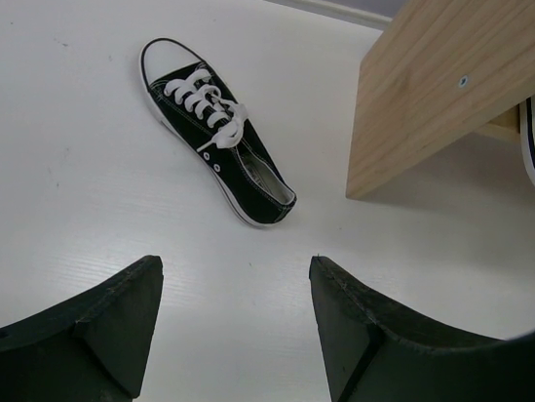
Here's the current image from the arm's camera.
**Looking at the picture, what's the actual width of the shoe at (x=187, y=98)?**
7.3 cm wide.

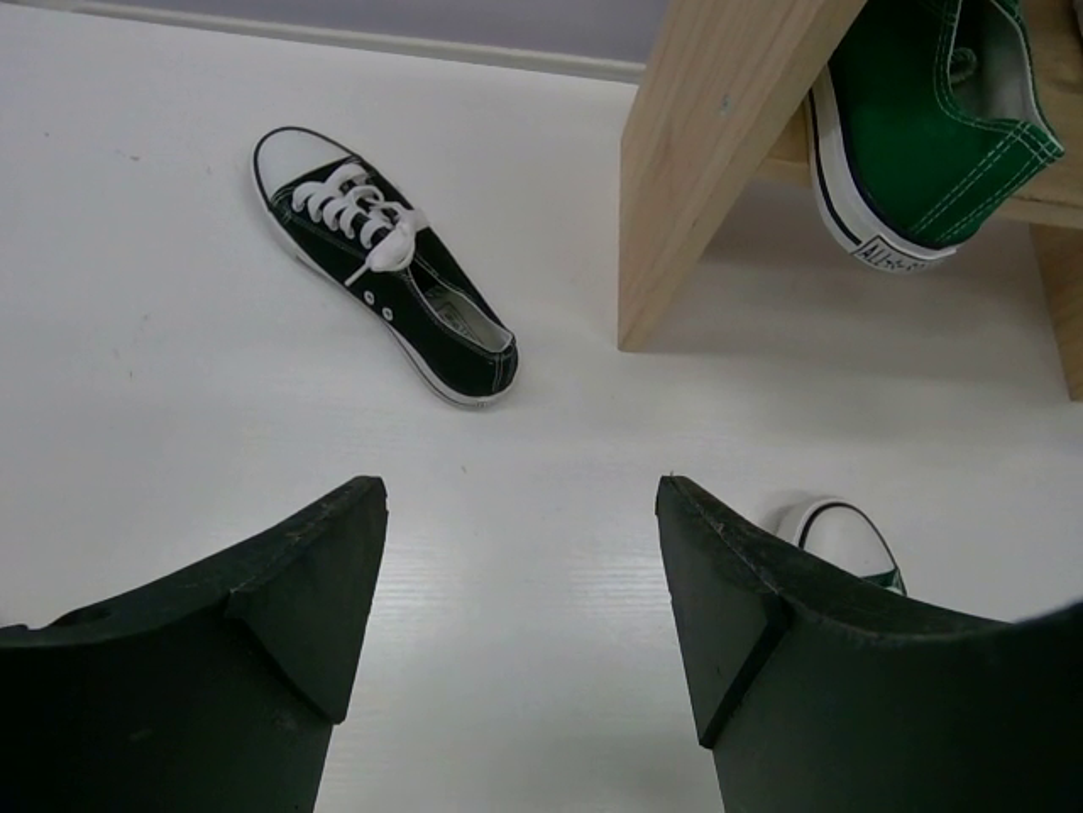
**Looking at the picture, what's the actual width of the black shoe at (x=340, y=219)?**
6.9 cm wide.

